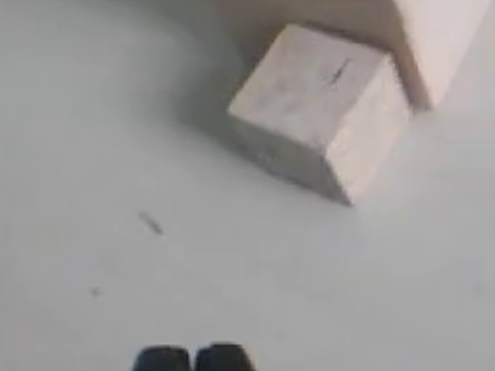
<question>How wide does the hand have to open to take the tiny wood cube located at (320,113)? Round it.</question>
<answer>5 cm</answer>
